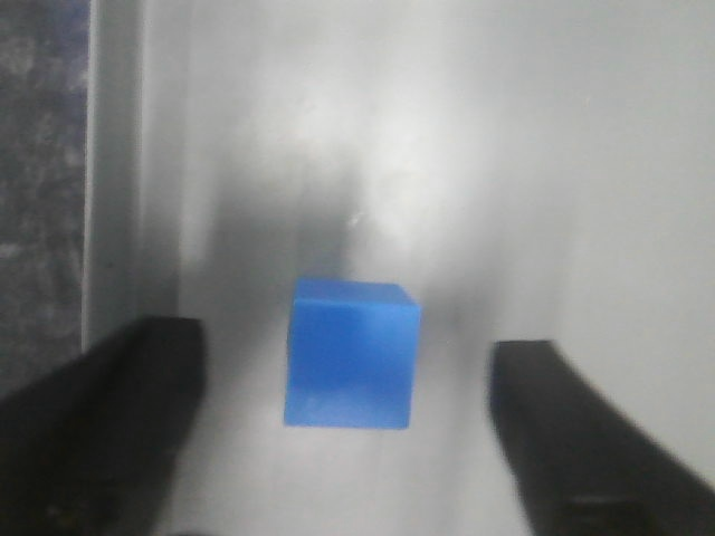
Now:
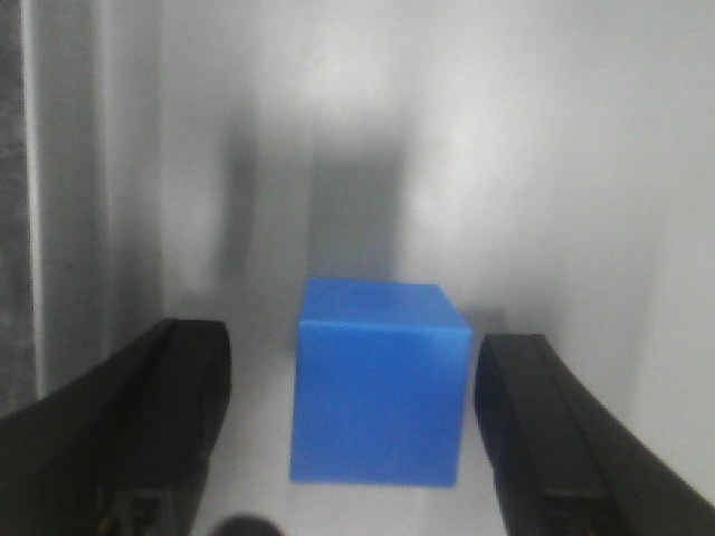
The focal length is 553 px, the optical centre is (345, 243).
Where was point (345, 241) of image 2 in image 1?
[327, 249]
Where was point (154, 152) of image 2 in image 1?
[178, 178]
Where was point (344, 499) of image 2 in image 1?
[324, 461]
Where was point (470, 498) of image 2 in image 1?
[426, 459]
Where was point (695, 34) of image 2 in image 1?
[589, 95]
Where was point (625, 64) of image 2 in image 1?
[536, 117]
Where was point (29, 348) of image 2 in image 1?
[68, 336]
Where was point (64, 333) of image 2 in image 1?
[102, 320]
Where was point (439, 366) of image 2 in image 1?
[397, 335]
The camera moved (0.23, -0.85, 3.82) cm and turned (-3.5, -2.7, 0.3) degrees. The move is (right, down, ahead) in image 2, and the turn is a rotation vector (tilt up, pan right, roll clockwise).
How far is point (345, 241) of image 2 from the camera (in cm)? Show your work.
In image 1: (327, 249)
Lens distortion: small
With the camera's turn undone = (327, 249) rotated by (3.5, 2.7, -0.3) degrees = (353, 215)
Disparity in y = 215 − 241 = -26 px
Pixels from centre = 215 − 243 = -28 px
Depth = (focal length × move down − pixels from centre × move ahead) / disparity = (553 × (-0.85) − (-28) × 3.82) / (-26) = (-470.05 − (-106.96)) / (-26) = -363.09 / (-26) = 14.0 cm
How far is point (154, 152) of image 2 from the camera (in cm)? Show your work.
In image 1: (178, 178)
Lens distortion: small
With the camera's turn undone = (178, 178) rotated by (3.5, 2.7, -0.3) degrees = (204, 145)
Disparity in x = 204 − 154 = 50 px
Pixels from centre = 204 − 345 = -141 px
Depth = (focal length × move right − pixels from centre × move ahead) / disparity = (553 × 0.23 − (-141) × 3.82) / 50 = (127.19 − (-538.62)) / 50 = 665.81 / 50 = 13.3 cm
